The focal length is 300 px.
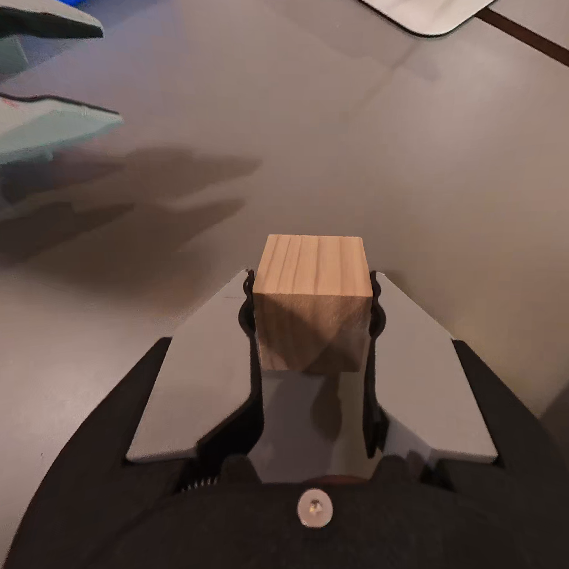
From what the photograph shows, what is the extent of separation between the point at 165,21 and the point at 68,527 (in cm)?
39.6

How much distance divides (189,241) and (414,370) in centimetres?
18.0

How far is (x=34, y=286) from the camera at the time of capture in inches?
8.45

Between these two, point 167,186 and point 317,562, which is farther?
point 167,186

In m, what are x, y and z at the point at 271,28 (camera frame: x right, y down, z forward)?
(-0.009, -0.239, 0.301)

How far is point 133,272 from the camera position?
0.212 metres

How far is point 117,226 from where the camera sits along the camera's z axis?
0.748ft

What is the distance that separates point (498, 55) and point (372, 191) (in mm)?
193

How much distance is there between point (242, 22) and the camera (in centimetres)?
30.6

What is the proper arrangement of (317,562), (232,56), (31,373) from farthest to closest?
(232,56), (31,373), (317,562)

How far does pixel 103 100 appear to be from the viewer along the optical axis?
10.97 inches

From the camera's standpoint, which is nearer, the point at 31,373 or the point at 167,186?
the point at 31,373

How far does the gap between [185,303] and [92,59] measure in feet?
0.839

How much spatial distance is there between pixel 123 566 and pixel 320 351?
10.4 cm

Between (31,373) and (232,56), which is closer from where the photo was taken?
(31,373)

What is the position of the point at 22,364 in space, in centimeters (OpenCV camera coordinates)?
(-15.5, 4.9, 19.4)

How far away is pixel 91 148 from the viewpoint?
259 millimetres

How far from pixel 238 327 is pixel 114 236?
0.169m

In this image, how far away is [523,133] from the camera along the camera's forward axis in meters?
0.230

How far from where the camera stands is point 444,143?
23.3 centimetres

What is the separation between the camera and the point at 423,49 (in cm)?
27.5

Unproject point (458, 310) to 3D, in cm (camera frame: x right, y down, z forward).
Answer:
(11.2, 1.7, 18.1)

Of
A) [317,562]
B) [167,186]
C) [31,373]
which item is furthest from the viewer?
[167,186]
